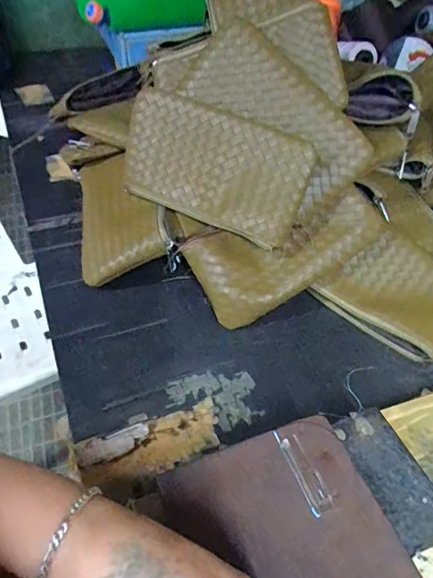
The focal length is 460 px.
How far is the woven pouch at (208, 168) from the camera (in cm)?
48.0
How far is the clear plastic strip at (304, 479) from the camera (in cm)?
32.3
